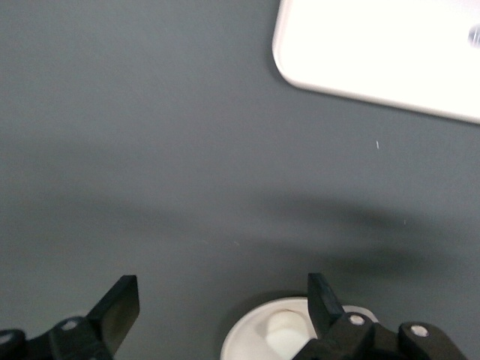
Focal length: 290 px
Relative move from jaws to the bun at (x=284, y=334)? Roughly is fine.
Answer: I'd say 0.07 m to the right, 0.16 m down and 0.21 m forward.
need to line the fingers up with the plate at (x=252, y=342), which way, left or right?
Answer: Right!
Tell me the along-axis distance from the gripper's tips to the plate at (x=252, y=342). Roughly is fine.
Answer: The plate at (x=252, y=342) is 0.21 m ahead.
Quick one: in the hand's frame, is the plate at (x=252, y=342) up or down from the tool line, and how far? Roughly is fine.
Answer: 0.17 m down relative to the gripper axis.
